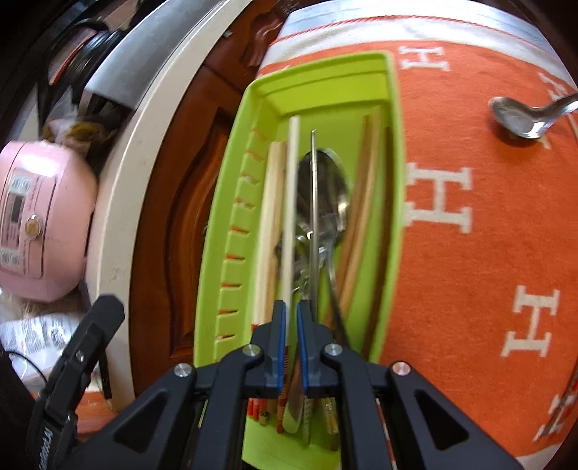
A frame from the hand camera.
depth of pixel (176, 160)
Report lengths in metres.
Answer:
About 0.232 m from the camera.
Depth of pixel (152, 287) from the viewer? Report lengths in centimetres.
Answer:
Depth: 22.6 cm.
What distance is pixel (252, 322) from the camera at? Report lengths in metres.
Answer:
Depth: 0.163 m.
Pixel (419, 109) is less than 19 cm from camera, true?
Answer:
Yes.
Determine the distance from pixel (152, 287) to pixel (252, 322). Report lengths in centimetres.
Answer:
I'd say 15.1 cm.
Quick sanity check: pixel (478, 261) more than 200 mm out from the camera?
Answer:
No.
